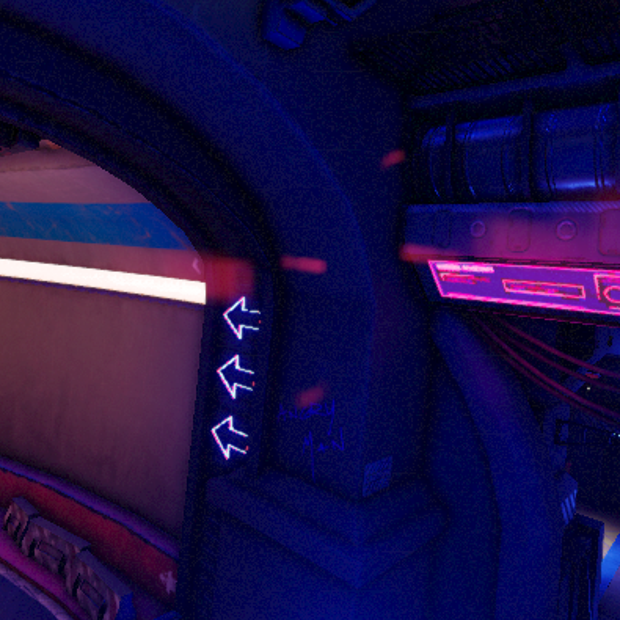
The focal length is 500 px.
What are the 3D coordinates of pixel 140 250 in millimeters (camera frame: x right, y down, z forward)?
(-4917, -1832, 15230)

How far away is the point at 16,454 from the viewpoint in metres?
19.5

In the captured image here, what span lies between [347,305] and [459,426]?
3.80 m

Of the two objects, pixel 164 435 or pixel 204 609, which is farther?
pixel 164 435

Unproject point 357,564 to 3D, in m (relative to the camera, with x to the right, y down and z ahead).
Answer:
(0.86, 4.32, 9.09)

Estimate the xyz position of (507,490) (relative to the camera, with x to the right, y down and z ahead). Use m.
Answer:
(3.98, 3.56, 10.08)

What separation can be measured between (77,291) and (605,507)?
22.4 metres

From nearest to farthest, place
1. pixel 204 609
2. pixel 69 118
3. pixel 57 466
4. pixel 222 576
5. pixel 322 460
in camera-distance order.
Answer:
pixel 69 118 → pixel 322 460 → pixel 222 576 → pixel 204 609 → pixel 57 466

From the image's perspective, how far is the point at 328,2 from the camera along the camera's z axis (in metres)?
6.66

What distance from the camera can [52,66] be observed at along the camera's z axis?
7.54 meters

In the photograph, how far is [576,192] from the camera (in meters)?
8.19

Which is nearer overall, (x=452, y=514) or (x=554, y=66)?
(x=554, y=66)

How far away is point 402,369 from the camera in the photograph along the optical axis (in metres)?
10.7

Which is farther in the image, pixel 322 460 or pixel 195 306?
pixel 195 306

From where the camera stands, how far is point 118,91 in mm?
8256

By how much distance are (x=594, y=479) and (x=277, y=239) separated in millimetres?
19192

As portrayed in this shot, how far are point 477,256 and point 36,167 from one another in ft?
38.0

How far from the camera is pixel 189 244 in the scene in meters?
13.6

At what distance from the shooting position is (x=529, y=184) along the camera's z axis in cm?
831

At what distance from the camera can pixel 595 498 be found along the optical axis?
21288 millimetres

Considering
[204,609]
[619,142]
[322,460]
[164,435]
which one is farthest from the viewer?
[164,435]

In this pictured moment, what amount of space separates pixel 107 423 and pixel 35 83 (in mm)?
11978

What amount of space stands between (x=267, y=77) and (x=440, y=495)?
9.39m
